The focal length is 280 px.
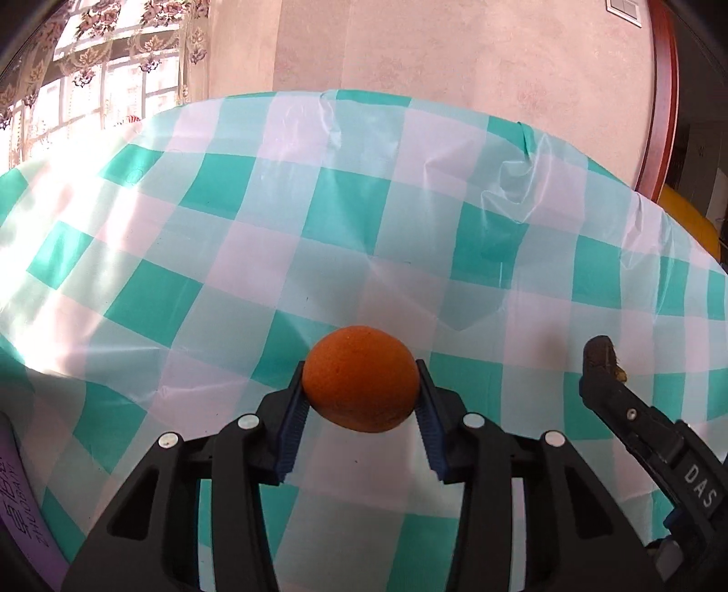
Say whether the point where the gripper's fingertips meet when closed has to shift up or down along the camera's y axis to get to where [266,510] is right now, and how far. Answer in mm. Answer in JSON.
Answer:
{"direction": "down", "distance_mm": 74}

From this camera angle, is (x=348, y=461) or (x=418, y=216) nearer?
(x=348, y=461)

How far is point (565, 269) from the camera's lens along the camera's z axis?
0.596 ft

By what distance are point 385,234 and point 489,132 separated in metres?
0.108

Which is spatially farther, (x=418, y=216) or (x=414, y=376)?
(x=418, y=216)

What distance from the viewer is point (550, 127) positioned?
0.400 meters

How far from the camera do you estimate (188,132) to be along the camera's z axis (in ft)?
0.638

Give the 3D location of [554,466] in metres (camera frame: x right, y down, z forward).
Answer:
(0.051, 0.045, 0.052)

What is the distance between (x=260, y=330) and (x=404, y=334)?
3.91 inches

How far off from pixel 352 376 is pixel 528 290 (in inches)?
6.56

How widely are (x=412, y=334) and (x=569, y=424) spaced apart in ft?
0.471

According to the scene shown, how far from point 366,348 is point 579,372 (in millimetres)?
189

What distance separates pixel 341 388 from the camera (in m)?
0.090

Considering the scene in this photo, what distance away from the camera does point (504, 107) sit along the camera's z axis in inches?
17.26

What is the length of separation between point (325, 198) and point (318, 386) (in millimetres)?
146

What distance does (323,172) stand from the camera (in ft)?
0.624

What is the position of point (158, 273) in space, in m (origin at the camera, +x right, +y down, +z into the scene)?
(-0.146, -0.018, 0.160)

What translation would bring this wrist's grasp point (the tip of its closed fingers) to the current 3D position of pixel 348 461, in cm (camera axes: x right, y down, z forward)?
(-0.8, 5.5, 0.6)

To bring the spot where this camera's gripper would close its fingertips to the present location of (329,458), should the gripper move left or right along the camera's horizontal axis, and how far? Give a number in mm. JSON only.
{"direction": "left", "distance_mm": 18}

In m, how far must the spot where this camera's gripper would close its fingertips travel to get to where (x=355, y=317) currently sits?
0.068

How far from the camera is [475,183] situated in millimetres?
173

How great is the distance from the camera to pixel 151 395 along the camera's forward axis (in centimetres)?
13.7

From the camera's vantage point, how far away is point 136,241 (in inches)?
6.36

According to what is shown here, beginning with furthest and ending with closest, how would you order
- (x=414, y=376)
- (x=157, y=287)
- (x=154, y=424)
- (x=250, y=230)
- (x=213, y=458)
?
(x=250, y=230)
(x=157, y=287)
(x=154, y=424)
(x=414, y=376)
(x=213, y=458)

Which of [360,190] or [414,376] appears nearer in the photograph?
[414,376]

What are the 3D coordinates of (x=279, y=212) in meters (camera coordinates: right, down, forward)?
(-0.064, -0.066, 0.199)

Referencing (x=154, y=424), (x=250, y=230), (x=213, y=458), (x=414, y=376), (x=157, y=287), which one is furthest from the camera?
(x=250, y=230)
